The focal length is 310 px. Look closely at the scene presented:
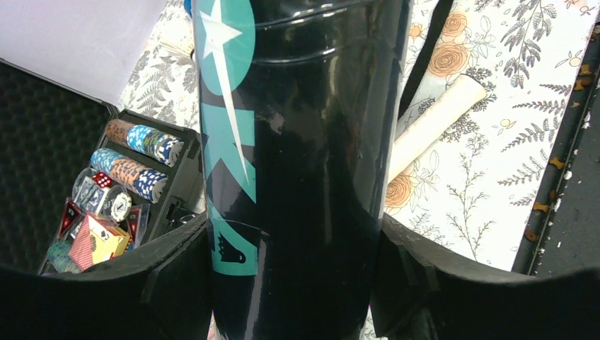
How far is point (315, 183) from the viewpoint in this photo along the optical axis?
0.079 metres

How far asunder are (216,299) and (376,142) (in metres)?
0.075

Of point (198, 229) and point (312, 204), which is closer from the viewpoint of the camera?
point (312, 204)

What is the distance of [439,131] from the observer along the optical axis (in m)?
0.277

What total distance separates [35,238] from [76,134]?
0.583ft

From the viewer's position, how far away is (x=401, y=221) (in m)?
0.291

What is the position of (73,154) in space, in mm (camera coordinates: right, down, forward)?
(-375, -30, 496)

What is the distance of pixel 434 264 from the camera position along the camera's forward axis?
0.247 ft

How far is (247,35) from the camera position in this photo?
6.8 centimetres

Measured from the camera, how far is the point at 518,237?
9.61 inches

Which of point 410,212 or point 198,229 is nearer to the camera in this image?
point 198,229

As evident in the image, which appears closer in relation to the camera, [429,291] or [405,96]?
[429,291]

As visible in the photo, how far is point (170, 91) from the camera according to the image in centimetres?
53.8

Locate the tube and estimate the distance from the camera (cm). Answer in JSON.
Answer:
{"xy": [304, 128], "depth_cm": 7.4}

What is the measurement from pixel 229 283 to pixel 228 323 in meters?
0.019

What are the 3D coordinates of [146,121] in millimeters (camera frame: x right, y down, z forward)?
(-233, -78, 455)

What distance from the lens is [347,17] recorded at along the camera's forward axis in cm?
6.7

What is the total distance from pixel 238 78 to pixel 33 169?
1.880 feet
